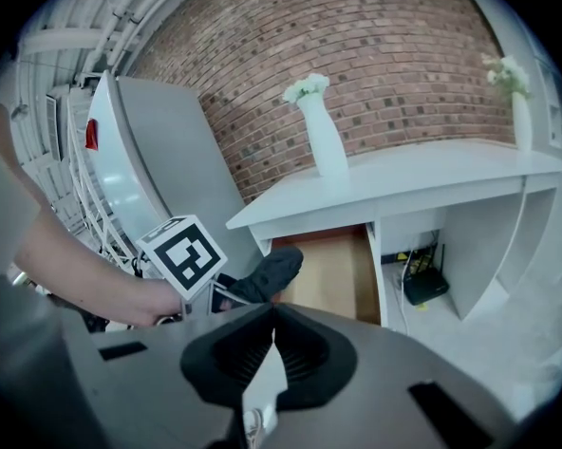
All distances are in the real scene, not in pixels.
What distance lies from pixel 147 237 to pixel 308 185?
14.82 inches

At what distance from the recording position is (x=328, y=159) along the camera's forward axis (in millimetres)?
386

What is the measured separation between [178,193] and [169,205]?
73 millimetres

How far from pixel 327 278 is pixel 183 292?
1.236 ft

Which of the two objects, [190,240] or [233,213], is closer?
[190,240]

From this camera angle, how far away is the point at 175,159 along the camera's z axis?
49.3cm

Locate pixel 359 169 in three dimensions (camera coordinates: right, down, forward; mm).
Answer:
(226, -160, 375)

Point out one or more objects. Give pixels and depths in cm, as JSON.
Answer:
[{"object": "umbrella", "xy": [266, 273], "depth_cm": 24.1}, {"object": "drawer", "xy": [335, 271], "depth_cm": 39.5}]

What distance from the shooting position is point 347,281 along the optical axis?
363 mm

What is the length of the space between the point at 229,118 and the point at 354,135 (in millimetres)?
718

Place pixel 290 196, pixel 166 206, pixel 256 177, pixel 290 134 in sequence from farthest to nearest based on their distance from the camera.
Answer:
pixel 256 177
pixel 290 134
pixel 166 206
pixel 290 196

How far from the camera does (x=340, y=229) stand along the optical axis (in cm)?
43.1

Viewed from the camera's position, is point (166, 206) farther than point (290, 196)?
Yes

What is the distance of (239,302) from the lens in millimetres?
162

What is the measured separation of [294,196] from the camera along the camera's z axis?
0.351 m

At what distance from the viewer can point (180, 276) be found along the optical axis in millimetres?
112

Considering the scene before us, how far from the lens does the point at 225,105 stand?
69.3 centimetres

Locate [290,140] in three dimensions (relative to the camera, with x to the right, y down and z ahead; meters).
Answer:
(0.052, -0.461, 0.731)
